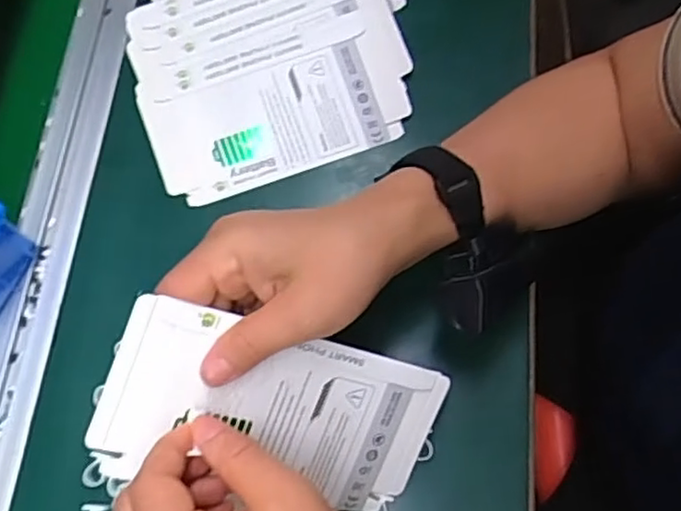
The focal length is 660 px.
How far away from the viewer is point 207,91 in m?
0.45

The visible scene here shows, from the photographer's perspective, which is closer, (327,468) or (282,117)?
(327,468)

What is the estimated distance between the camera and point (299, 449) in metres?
0.34

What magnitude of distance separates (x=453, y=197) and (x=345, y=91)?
0.496 ft

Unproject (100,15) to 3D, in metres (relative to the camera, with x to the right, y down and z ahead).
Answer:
(-0.182, -0.182, 0.501)

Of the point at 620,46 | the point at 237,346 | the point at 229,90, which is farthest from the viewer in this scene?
the point at 229,90

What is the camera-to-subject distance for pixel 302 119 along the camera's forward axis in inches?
17.64

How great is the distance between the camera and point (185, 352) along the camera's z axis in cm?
30.7

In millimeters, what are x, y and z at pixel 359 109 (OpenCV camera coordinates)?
(13, -100, 448)

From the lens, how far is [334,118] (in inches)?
17.60

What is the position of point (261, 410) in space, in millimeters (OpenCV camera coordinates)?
(-39, 77, 328)

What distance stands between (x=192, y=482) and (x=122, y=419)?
0.04 m

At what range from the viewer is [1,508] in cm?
39.1

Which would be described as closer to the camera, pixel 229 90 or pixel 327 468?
pixel 327 468

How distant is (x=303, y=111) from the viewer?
0.45 metres

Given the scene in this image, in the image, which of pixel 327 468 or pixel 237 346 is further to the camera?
pixel 327 468

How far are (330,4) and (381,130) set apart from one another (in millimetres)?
98

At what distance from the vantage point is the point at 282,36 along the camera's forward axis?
0.45 m

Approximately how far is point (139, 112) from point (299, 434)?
24.6cm

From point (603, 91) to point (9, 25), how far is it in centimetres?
46.5

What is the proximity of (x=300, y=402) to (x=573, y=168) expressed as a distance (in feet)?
0.67

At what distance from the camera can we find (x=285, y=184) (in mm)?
442

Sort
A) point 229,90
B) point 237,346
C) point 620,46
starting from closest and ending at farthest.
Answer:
point 237,346, point 620,46, point 229,90
